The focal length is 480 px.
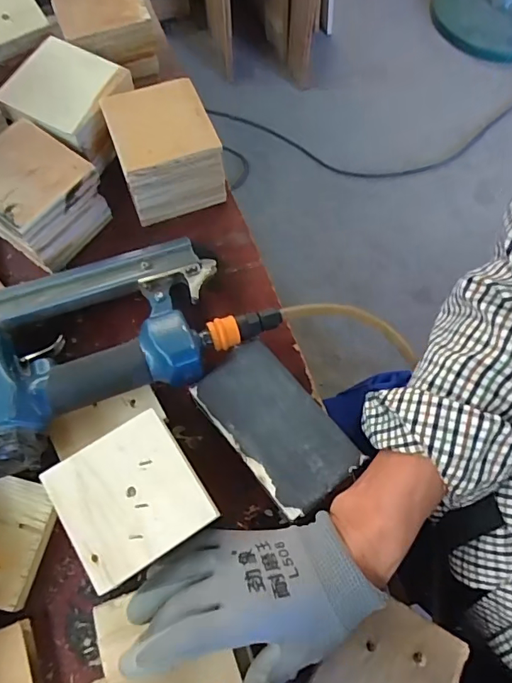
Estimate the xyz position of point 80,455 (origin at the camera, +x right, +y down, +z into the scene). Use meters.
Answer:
(-0.124, 0.081, 0.330)

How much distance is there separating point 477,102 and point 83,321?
161.9 centimetres

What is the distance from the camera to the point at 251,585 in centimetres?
30.2

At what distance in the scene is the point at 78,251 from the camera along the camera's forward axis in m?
0.461

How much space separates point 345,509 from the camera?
1.141 feet

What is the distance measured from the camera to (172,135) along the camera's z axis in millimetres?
423

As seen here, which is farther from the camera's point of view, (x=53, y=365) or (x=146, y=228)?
(x=146, y=228)

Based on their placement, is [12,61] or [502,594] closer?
[502,594]

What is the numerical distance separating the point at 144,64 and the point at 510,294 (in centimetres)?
42.6

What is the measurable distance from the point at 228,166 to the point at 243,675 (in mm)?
1191

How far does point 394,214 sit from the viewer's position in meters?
1.298

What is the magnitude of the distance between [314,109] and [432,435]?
1409mm

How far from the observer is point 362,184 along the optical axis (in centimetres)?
128.5

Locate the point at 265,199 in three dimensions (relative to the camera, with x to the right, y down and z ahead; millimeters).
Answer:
(22, -377, 1282)

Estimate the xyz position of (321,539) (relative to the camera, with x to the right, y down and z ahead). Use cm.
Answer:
(4.6, 14.1, 33.5)

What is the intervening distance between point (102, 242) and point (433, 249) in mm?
1040

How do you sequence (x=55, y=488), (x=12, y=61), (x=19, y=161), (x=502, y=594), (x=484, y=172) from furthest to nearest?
(x=484, y=172) > (x=12, y=61) > (x=19, y=161) > (x=502, y=594) > (x=55, y=488)

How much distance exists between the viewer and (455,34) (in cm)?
151.7

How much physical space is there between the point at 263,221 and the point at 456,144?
0.862m

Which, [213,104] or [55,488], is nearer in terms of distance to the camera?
[55,488]

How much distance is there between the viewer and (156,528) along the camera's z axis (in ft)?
1.033

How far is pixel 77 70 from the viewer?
45.2cm

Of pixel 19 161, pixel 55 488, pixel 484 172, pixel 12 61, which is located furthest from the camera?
pixel 484 172
